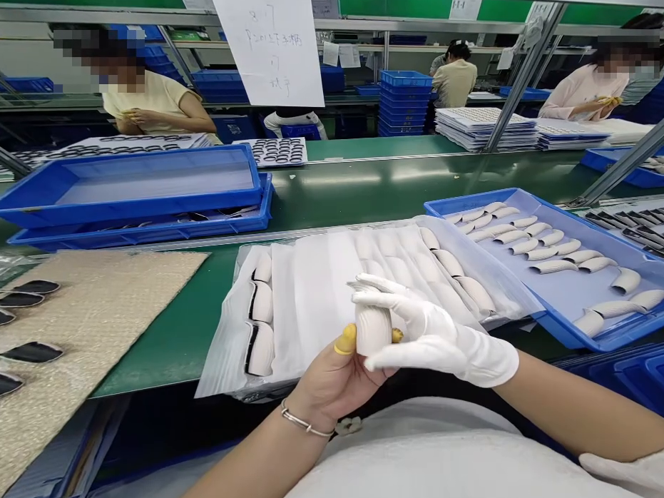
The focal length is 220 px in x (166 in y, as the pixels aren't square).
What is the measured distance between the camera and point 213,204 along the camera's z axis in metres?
0.748

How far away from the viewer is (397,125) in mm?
2156

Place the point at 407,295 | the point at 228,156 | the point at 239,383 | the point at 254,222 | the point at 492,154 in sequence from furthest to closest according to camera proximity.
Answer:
the point at 492,154
the point at 228,156
the point at 254,222
the point at 239,383
the point at 407,295

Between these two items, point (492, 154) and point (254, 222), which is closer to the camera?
point (254, 222)

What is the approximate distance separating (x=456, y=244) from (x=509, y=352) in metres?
0.326

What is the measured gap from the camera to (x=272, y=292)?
1.467ft

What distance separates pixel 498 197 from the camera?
663 mm

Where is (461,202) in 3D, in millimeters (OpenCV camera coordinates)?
(434, -206, 670)

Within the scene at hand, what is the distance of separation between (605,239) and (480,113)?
1.204 m

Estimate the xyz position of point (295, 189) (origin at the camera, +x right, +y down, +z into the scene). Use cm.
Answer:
(-47.5, -112.2, 340.7)

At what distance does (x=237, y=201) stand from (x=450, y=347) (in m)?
0.728

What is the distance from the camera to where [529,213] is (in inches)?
23.30

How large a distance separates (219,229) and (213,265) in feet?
0.490

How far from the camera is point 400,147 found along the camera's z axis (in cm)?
154.5

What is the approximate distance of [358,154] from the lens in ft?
6.639

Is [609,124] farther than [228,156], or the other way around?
[609,124]

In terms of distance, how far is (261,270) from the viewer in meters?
0.504

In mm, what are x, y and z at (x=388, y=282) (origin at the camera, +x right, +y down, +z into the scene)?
(64, 49, 235)

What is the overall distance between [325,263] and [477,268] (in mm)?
317

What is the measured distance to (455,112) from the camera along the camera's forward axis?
3.789 feet

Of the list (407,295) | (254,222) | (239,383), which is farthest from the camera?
(254,222)

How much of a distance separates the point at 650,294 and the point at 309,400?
74.1 centimetres

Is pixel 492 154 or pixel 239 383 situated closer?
pixel 239 383
